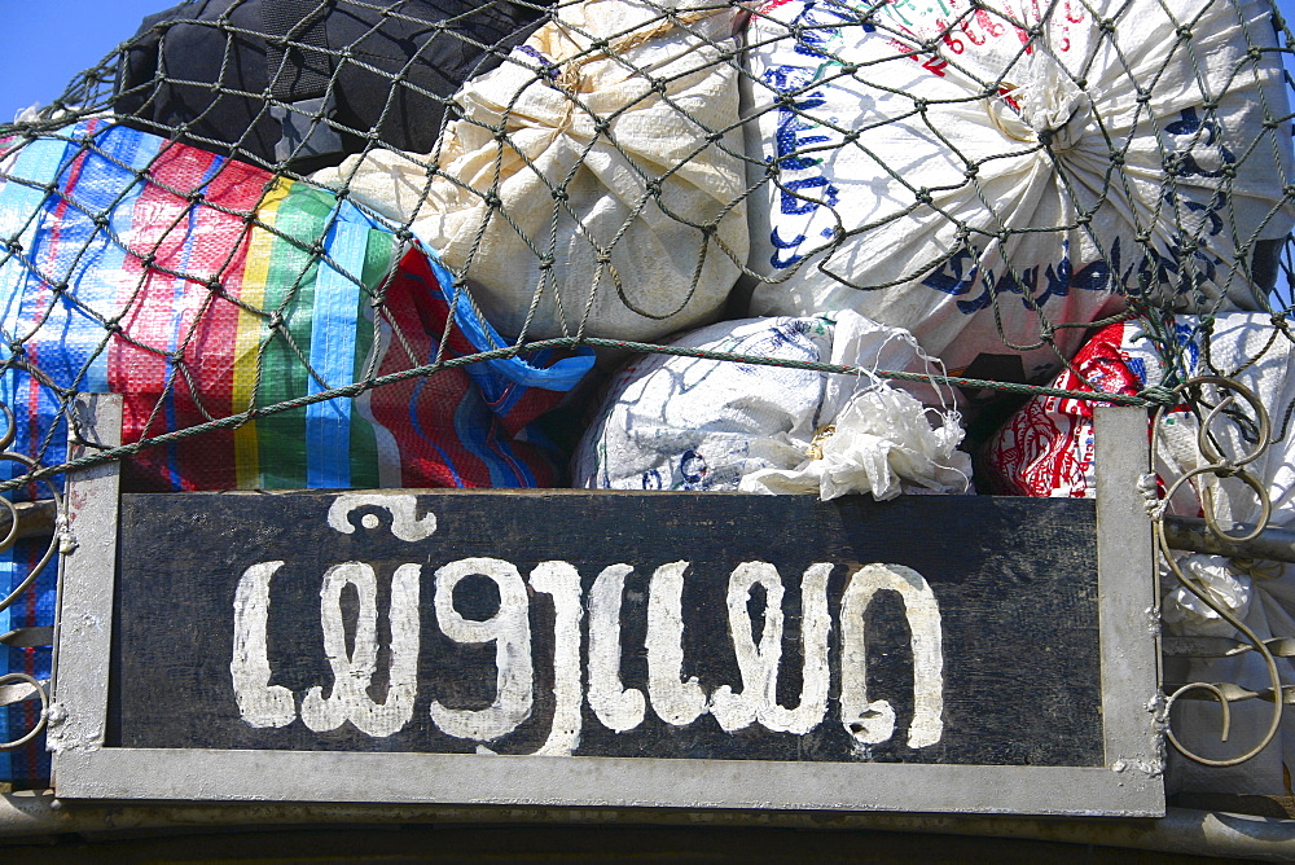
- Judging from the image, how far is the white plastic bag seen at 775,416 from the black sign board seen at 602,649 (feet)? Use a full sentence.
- The straight-line distance between the white plastic bag seen at 775,416 and the black sign board seen at 602,649 is 1.0 ft.
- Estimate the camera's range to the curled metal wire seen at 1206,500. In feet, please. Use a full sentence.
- The picture puts the curled metal wire seen at 1206,500 at a depth of 5.1 ft.
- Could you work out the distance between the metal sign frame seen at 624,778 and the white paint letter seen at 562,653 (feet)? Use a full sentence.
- The straight-line distance between the metal sign frame seen at 624,778 and the white paint letter seen at 562,653 is 0.4 ft.
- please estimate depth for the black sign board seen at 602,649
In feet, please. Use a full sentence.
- The distance from the camera to the black sign board seen at 602,649 comes out to 4.9 ft.
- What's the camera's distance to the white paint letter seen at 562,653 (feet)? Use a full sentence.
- From the viewpoint of this photo, the white paint letter seen at 562,653 is 4.9 ft away.
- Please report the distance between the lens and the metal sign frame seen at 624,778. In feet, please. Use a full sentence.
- The z-distance from the camera to the metal sign frame seen at 624,778 is 4.9 ft.
